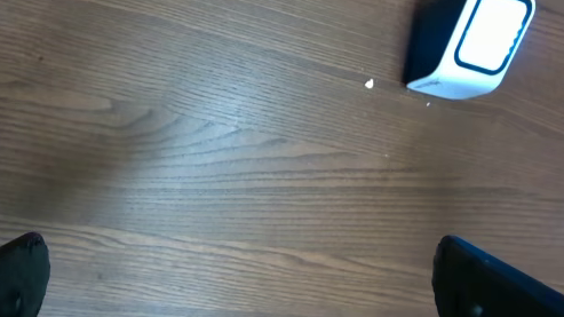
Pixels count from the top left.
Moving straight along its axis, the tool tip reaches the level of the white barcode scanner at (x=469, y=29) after 317mm.
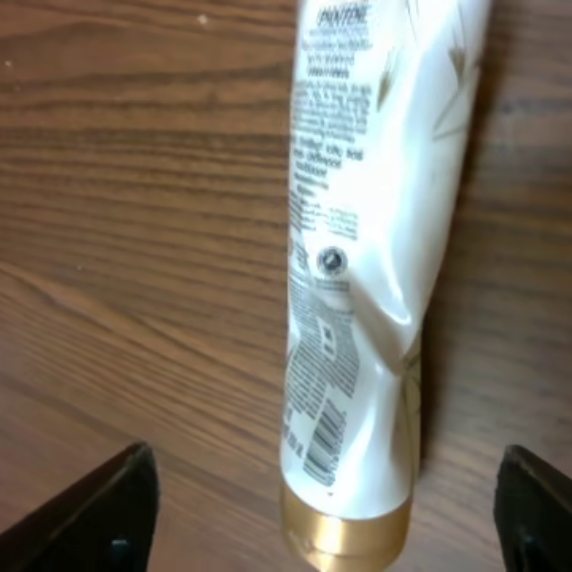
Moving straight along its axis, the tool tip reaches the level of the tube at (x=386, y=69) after 54mm.
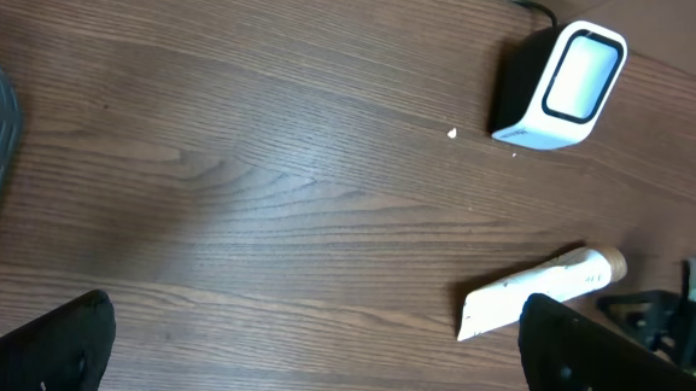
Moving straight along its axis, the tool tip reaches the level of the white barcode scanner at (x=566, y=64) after 319mm.
